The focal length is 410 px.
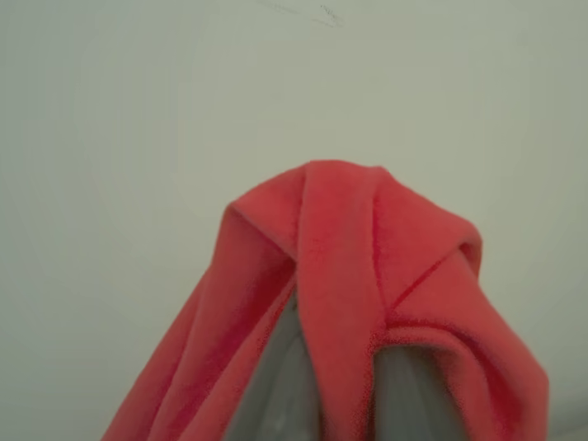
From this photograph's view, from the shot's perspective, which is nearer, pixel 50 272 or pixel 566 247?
pixel 50 272

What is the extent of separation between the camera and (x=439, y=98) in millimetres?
396

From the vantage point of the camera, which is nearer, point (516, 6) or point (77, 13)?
point (77, 13)

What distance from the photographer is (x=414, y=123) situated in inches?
15.73

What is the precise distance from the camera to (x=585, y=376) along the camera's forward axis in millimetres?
593

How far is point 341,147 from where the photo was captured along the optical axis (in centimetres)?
39.3

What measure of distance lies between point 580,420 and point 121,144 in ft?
2.69

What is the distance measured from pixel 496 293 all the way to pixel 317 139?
31.2 cm

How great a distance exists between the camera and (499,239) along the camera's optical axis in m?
0.46

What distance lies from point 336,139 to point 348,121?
0.02m

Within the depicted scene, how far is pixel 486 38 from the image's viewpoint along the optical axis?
385 mm

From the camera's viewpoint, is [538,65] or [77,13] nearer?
[77,13]

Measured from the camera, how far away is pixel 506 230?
0.46 metres

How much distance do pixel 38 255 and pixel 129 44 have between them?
18.5cm

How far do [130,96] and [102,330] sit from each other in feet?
0.68

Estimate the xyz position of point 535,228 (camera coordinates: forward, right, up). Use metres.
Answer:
(0.474, 0.310, -0.009)

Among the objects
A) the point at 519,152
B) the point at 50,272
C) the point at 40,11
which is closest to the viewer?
the point at 40,11

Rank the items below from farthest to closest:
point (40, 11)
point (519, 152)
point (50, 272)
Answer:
point (519, 152), point (50, 272), point (40, 11)

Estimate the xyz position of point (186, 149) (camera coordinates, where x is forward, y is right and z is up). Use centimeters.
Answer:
(36.5, -8.9, 6.1)

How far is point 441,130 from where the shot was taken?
0.41 meters

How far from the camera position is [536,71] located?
407 millimetres

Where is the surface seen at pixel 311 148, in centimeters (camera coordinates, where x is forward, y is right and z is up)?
(38.7, 1.8, 6.9)

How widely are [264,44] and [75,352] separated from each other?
0.32m
